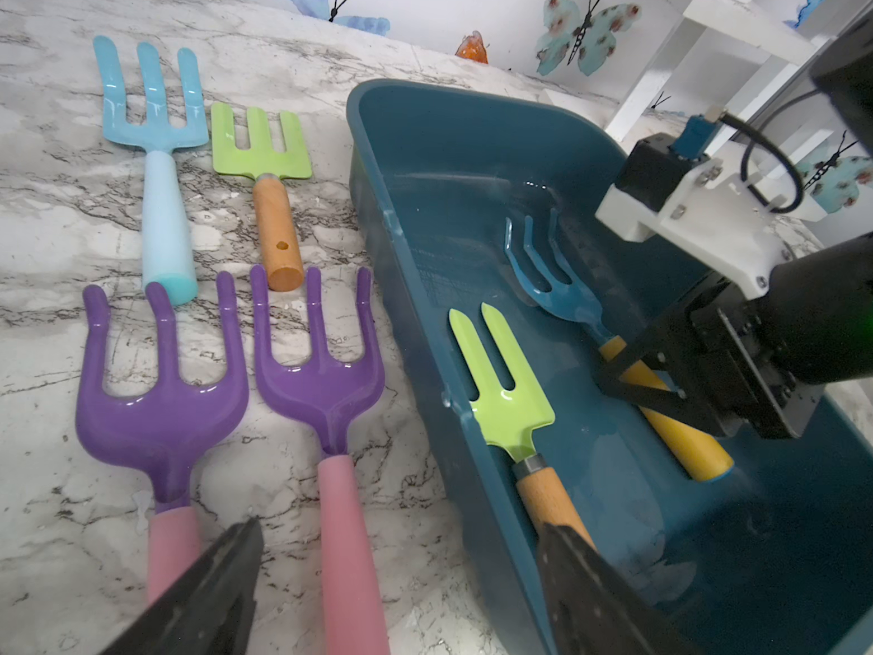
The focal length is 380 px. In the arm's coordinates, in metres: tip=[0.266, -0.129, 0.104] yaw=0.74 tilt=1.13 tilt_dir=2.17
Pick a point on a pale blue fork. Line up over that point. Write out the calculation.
Pale blue fork: pixel (167, 236)
Spot straight below the gripper: (345, 569)
Gap right in the picture ≈ -0.111 m
Gap up in the picture ≈ 0.141 m
Picture right, in the arm's axes = (cos(yaw), sin(yaw)) = (cos(0.74), sin(0.74)) = (0.738, 0.674)
Picture up, in the arm's axes = (-sin(yaw), cos(yaw)) = (-0.674, 0.738)
Move = gap right × picture right + gap up × picture up = -0.111 × (0.738, 0.674) + 0.141 × (-0.674, 0.738) = (-0.177, 0.029) m
New position = tip + move = (0.266, -0.129) + (-0.177, 0.029) = (0.089, -0.100) m
Distance to move = √((-0.177)² + 0.029²) = 0.179 m
Lined up to begin with (within 0.02 m)? 0.179 ≥ 0.02, so no
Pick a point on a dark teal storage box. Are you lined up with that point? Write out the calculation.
Dark teal storage box: pixel (775, 558)
Spot straight below the gripper: (345, 569)
Gap right in the picture ≈ 0.246 m
Gap up in the picture ≈ 0.011 m
Picture right, in the arm's axes = (cos(yaw), sin(yaw)) = (cos(0.74), sin(0.74)) = (0.738, 0.674)
Picture up, in the arm's axes = (-sin(yaw), cos(yaw)) = (-0.674, 0.738)
Move = gap right × picture right + gap up × picture up = 0.246 × (0.738, 0.674) + 0.011 × (-0.674, 0.738) = (0.174, 0.174) m
New position = tip + move = (0.266, -0.129) + (0.174, 0.174) = (0.440, 0.045) m
Distance to move = √(0.174² + 0.174²) = 0.246 m
Lined up (within 0.02 m)? 0.246 ≥ 0.02, so no
